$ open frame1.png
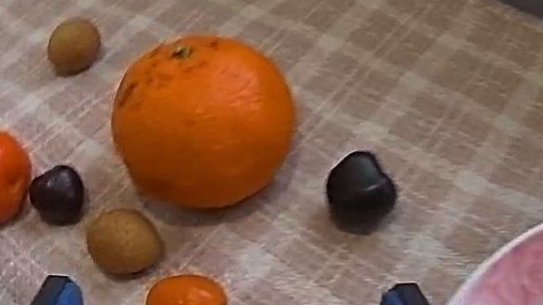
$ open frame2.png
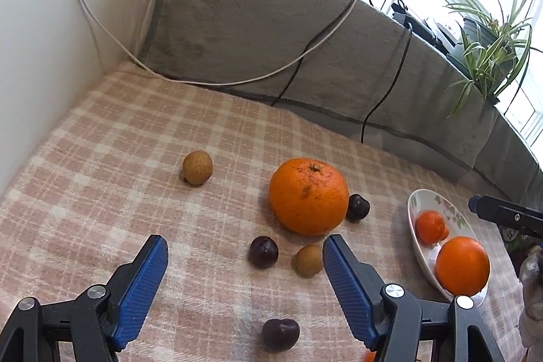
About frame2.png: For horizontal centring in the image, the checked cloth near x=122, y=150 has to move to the right.
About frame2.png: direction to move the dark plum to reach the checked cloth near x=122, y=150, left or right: left
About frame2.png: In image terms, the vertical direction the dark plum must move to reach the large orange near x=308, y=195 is up.
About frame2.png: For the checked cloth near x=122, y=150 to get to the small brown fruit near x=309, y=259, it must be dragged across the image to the right.
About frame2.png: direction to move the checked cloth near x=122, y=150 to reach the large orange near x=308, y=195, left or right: right
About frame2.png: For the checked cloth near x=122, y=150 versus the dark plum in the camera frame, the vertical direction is up.
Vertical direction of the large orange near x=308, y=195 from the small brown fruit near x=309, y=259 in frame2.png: up
